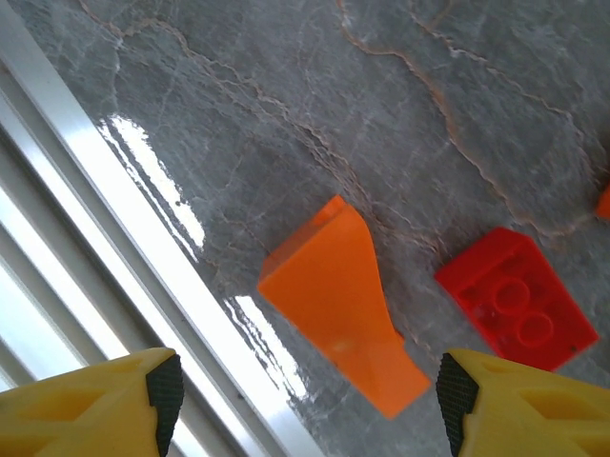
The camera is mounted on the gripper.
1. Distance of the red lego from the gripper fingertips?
7.4 cm
